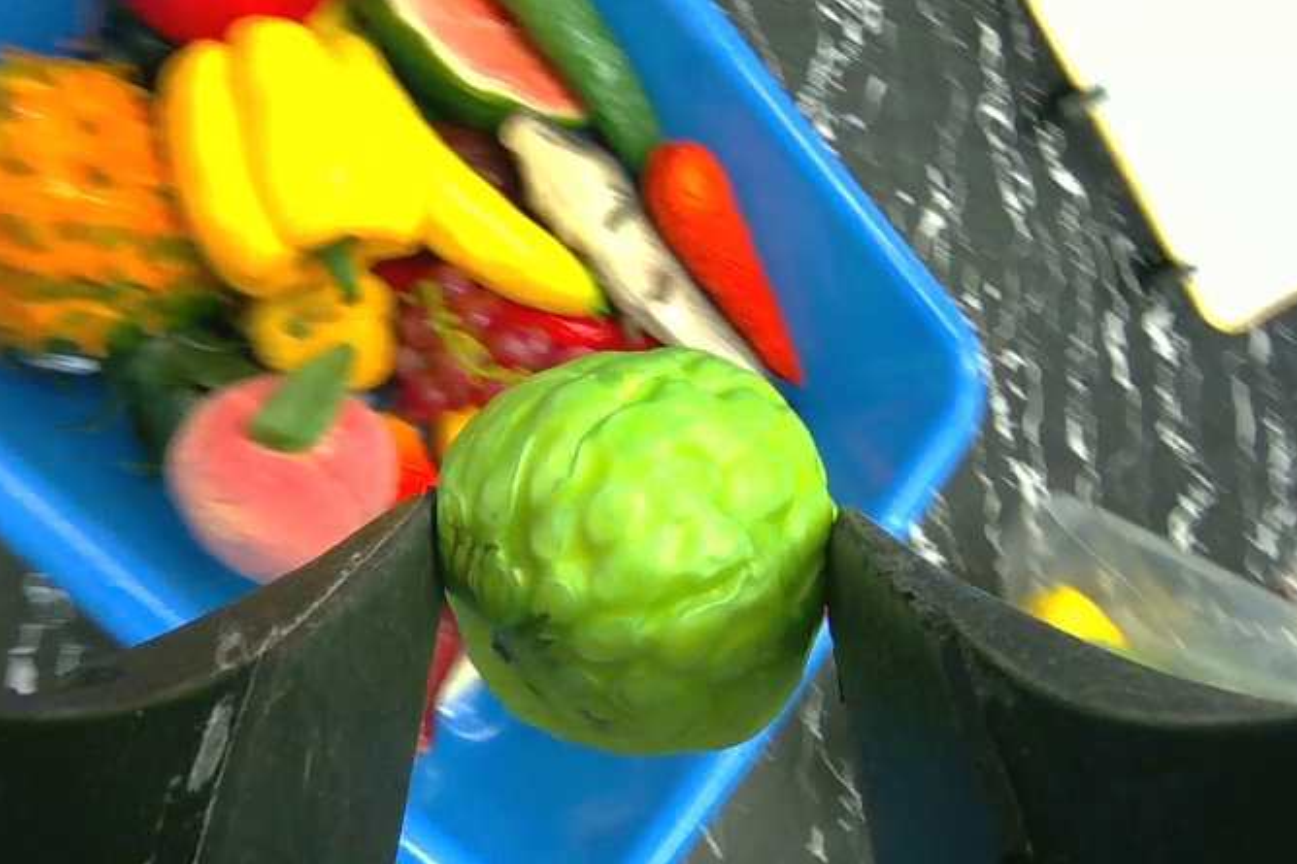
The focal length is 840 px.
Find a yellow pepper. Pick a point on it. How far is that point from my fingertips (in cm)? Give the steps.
Where the fingertips would meet: pixel (633, 514), depth ≈ 14.9 cm
Yellow pepper: pixel (301, 321), depth ≈ 31.9 cm
Ahead = object depth - fingertip depth = 31.9 - 14.9 = 17.0 cm
Right of the fingertips ≈ -12.9 cm
Down from the fingertips ≈ -5.2 cm
Distance = √(ahead² + right² + down²) = √(17.0² + (-12.9)² + (-5.2)²) = 22.0 cm
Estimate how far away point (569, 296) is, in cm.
36.0
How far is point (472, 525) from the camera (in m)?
0.127
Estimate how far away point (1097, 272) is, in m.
0.608
